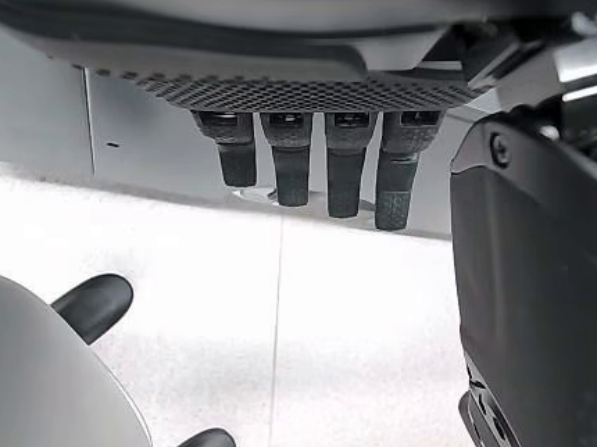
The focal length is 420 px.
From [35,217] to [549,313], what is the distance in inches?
25.21

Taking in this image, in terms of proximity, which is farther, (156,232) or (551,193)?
(156,232)

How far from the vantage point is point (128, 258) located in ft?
1.99

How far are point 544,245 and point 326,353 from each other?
0.61m

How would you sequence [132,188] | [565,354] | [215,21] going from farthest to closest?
[132,188] > [565,354] > [215,21]

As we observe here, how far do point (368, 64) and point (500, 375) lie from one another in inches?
3.07

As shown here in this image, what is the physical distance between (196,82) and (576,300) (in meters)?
0.08

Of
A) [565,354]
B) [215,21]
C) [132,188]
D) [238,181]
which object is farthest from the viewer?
[132,188]

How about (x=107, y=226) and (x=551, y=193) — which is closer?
(x=551, y=193)

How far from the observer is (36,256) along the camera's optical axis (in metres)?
0.58

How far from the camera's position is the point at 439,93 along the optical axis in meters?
0.08

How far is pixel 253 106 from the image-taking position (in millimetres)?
93

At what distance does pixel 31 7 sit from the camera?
0.05 meters

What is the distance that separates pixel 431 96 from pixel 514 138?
1.9 cm

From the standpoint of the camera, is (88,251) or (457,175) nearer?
(457,175)

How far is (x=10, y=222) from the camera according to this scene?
0.57 m

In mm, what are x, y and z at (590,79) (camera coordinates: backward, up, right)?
(-54, 19, 38)

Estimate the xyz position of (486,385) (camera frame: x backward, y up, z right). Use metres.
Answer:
(-0.105, -0.041, 0.049)

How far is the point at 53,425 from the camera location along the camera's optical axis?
0.408ft

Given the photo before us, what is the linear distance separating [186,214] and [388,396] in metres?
0.42

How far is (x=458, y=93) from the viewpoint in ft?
0.25

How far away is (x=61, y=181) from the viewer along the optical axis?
0.58 m

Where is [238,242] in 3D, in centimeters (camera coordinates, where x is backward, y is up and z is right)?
(-63.0, -2.7, -8.7)
